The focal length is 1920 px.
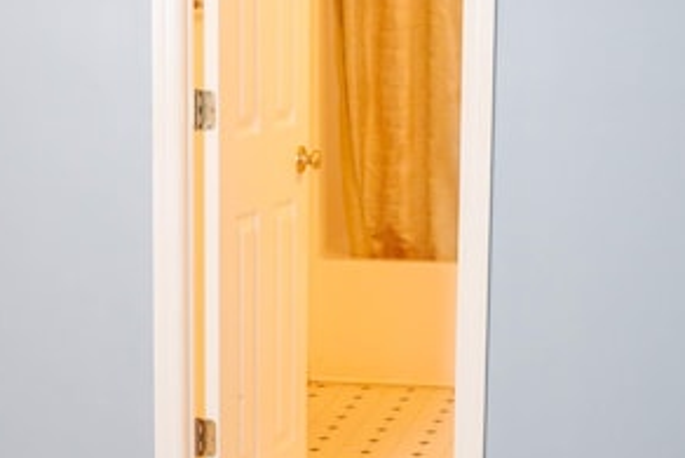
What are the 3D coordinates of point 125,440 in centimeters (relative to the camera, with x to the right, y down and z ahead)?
(-48, 46, 420)

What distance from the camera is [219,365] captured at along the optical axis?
14.0 ft

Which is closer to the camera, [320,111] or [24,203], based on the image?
[24,203]

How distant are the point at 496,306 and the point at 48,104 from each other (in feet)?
3.48

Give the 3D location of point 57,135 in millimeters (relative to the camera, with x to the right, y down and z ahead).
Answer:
(-619, -204, 4162)

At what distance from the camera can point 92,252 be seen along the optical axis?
13.7 feet

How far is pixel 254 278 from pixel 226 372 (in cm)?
26

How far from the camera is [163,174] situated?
411 centimetres

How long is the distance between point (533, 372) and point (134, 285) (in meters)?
0.88

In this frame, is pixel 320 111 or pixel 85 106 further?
pixel 320 111

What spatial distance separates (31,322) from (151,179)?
0.43m

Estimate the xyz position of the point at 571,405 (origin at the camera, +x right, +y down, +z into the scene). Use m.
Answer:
(0.48, 0.37, 4.04)

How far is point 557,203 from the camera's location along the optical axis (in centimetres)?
400

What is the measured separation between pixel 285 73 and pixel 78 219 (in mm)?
723

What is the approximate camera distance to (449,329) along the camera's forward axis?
6479mm

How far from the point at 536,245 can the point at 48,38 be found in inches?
44.8

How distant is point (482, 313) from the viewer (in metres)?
4.03

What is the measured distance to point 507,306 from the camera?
4.04m

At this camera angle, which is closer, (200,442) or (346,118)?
(200,442)

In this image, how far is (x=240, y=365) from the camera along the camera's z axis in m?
4.40

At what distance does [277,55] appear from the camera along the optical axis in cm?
457
